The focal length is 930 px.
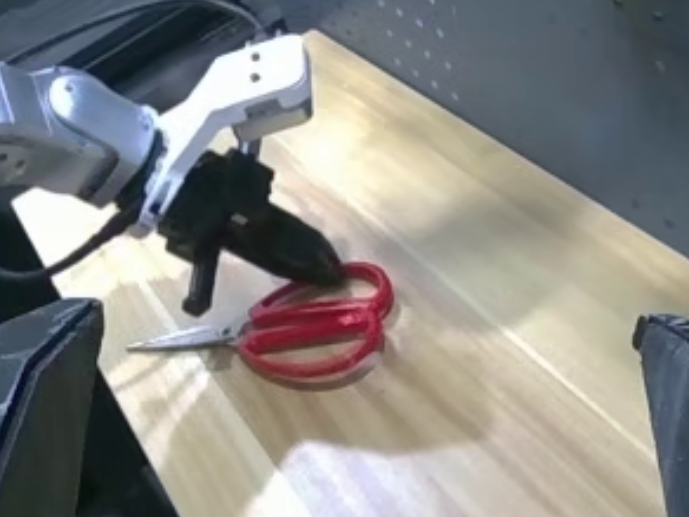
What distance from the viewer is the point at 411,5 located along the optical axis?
618mm

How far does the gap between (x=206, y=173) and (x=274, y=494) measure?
0.166m

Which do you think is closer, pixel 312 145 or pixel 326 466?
pixel 326 466

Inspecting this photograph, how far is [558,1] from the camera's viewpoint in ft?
1.554

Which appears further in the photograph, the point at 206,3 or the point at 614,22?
the point at 206,3

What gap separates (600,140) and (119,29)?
0.681 metres

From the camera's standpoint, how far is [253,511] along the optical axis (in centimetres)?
44.3

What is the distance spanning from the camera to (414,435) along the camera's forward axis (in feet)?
1.484

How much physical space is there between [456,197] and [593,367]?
0.530ft

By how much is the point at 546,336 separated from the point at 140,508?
2.464ft

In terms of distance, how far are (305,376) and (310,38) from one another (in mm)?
381

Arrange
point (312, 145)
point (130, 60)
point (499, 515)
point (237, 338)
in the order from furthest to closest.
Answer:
point (130, 60) → point (312, 145) → point (237, 338) → point (499, 515)

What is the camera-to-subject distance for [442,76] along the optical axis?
2.076ft

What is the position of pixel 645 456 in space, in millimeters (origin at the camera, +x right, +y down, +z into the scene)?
(131, 87, 413)

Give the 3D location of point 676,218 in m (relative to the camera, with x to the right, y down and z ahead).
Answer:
(0.167, -0.020, 0.485)

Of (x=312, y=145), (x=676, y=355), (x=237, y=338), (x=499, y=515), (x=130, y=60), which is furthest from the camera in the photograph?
(x=130, y=60)

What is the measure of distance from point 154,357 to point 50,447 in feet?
1.481

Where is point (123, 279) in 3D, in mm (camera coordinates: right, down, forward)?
(-145, 14, 606)

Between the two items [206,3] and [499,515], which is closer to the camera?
[499,515]

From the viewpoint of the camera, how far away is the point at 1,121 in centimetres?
41.6

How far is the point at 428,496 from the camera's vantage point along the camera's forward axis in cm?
42.5

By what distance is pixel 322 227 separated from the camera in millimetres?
593

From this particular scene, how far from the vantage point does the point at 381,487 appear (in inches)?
17.15
